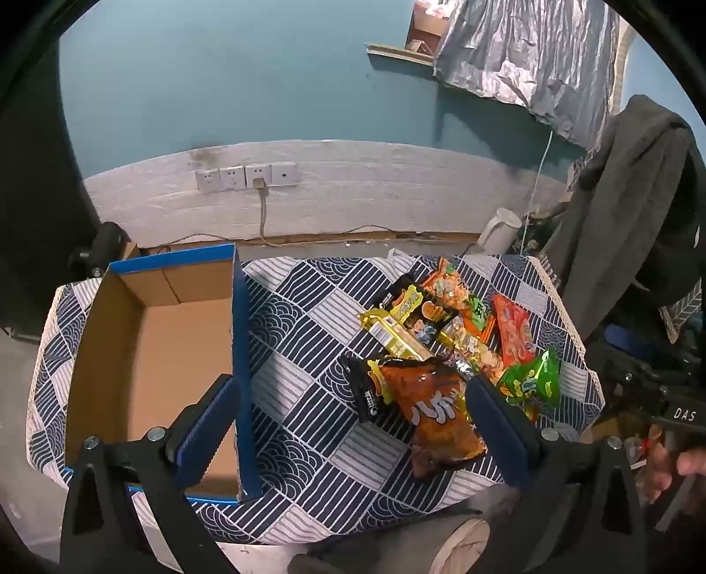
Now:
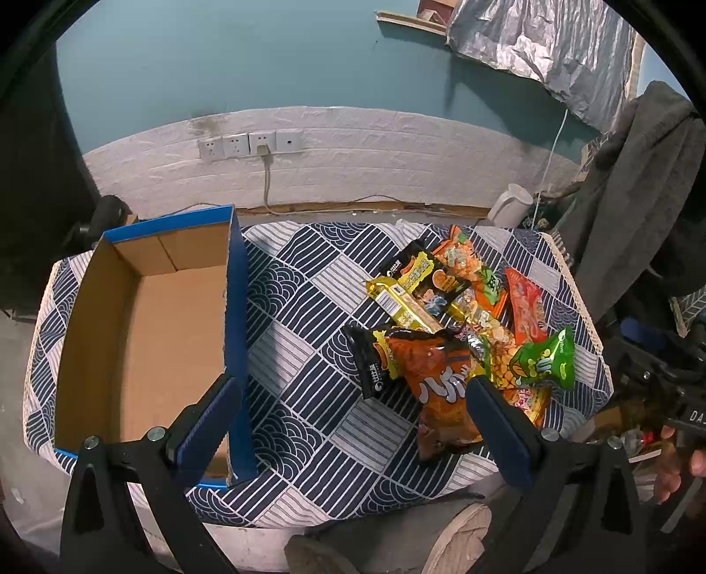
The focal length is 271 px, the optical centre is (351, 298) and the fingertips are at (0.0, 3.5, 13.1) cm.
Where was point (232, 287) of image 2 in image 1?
[236, 320]
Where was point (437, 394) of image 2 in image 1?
[428, 416]
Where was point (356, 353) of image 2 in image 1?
[352, 381]
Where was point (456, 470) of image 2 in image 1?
[450, 486]
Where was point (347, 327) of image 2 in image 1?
[343, 357]
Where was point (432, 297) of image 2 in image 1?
[422, 327]
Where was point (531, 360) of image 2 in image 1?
[517, 380]
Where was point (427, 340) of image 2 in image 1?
[418, 367]
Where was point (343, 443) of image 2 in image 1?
[342, 463]
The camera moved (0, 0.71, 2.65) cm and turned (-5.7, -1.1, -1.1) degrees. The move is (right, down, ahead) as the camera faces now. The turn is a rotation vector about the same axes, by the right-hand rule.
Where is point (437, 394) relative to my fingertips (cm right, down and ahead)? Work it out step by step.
Match in image 1: (428, 416)
Lens distortion: too large to triangulate
Depth by eye ≈ 24.8 cm
Right of the camera ≈ 8.6 cm
Down from the camera ≈ 9.6 cm
Offset = (right, down, depth) - fingertips = (8.6, 9.6, 24.8) - (0.0, 3.5, 13.1) = (8.6, 6.1, 11.7) cm
Would closing now pinch that exact spot? no
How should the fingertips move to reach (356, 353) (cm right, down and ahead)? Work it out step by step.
Match in image 1: (352, 381)
Lens distortion: small
Corrected for the turn = (352, 381) rotated by (5.7, 1.1, 1.1) degrees = (356, 352)
Parallax in y = 352 - 353 = -1 px, too small to triangulate
Depth by eye ≈ 31.1 cm
Right of the camera ≈ 0.6 cm
Down from the camera ≈ 6.5 cm
Offset = (right, down, depth) - fingertips = (0.6, 6.5, 31.1) - (0.0, 3.5, 13.1) = (0.6, 3.0, 18.0) cm
Would closing now pinch that exact spot? no
